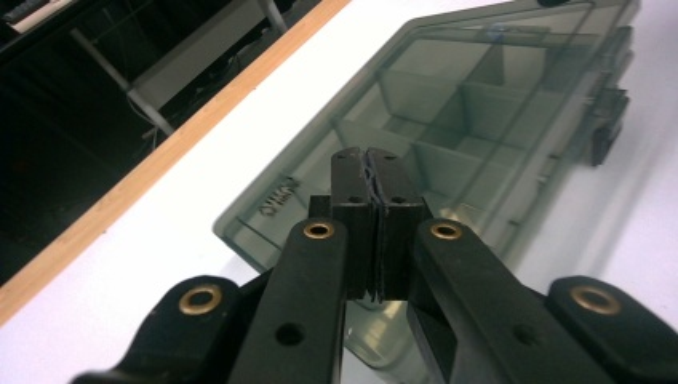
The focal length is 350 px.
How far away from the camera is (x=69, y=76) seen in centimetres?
144.4

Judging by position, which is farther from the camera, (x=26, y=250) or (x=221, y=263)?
(x=26, y=250)

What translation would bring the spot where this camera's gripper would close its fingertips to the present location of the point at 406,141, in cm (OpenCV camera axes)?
(3.1, -2.2, 7.4)

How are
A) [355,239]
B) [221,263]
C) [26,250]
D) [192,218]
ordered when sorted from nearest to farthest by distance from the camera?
[355,239], [221,263], [192,218], [26,250]

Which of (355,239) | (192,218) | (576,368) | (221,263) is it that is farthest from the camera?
(192,218)

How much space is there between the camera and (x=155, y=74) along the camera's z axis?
146.3 cm

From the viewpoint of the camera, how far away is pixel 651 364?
4.8cm

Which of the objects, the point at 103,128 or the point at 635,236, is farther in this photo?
the point at 103,128

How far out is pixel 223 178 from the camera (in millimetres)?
298

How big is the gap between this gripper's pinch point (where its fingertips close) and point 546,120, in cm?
10.3

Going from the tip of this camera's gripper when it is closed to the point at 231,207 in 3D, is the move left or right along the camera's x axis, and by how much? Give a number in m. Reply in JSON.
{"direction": "left", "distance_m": 0.065}

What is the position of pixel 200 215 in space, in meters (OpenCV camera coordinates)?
(-0.111, 0.019, 0.278)

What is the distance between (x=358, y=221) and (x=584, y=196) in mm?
148

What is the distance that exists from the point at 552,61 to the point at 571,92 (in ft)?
0.13

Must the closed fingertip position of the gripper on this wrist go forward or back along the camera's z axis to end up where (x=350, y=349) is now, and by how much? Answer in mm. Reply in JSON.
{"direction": "forward", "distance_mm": 20}

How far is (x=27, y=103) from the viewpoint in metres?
1.10

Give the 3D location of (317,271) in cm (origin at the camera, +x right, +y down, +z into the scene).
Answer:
(-0.4, 1.5, 6.5)

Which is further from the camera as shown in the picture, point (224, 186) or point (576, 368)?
point (224, 186)

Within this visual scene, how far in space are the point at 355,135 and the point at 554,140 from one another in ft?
0.35

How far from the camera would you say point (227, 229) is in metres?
0.19

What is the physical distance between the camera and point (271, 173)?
0.670 feet

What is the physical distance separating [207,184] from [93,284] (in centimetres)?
11.7

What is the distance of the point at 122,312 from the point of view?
244mm

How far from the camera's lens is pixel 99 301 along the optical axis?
0.26 meters

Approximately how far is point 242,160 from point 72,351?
0.597 feet

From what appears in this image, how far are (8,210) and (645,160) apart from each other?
1.95 meters

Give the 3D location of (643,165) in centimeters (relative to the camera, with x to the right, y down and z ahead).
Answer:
(15.2, -1.3, 17.2)
